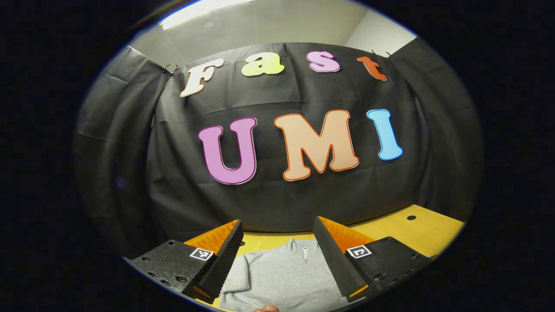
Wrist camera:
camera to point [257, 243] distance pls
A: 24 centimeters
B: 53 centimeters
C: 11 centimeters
B: 53 centimeters
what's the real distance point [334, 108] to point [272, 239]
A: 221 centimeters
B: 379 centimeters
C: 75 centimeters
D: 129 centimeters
C: 75 centimeters
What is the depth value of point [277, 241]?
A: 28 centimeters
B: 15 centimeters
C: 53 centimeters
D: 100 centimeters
C: 53 centimeters
